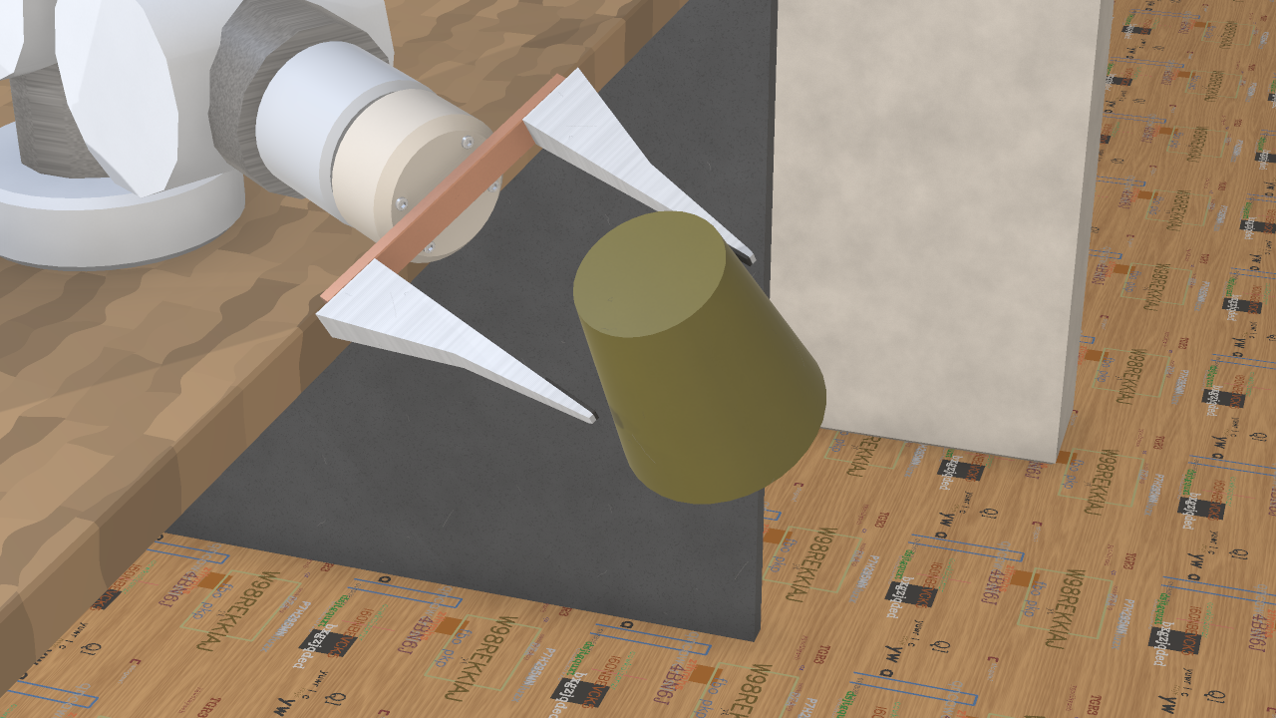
the cup at pixel (695, 361) distance to camera: 69.3 cm
point (1173, 371) rearward offset from point (332, 8): 133.7 cm
point (116, 23) z distance from camera: 86.6 cm
point (236, 140) range from camera: 85.1 cm
